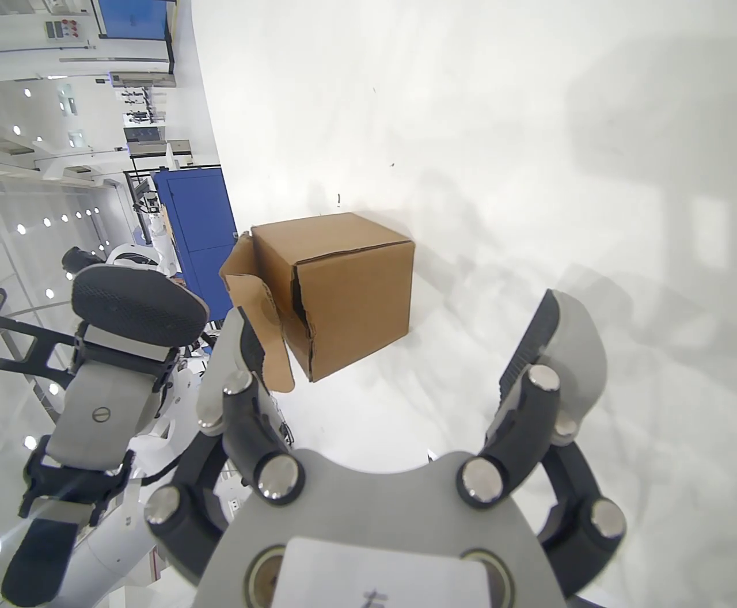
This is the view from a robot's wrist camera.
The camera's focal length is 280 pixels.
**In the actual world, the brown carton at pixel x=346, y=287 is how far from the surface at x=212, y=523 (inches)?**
about 4.3 inches

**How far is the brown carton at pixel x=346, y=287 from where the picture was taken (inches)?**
about 5.9 inches

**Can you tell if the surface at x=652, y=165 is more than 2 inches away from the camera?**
yep

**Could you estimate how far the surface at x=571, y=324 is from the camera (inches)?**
about 3.2 inches

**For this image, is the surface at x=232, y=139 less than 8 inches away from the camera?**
nope

